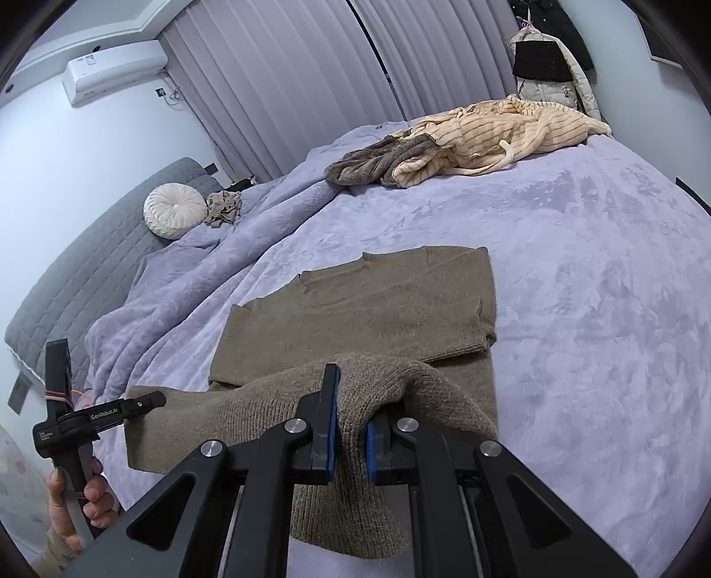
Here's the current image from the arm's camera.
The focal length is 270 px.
the point at (456, 397) camera depth: 11 centimetres
the point at (568, 415) observed depth: 16 centimetres
the point at (530, 177) depth (from camera): 41 centimetres
true distance the point at (571, 351) to the point at (474, 423): 18 centimetres
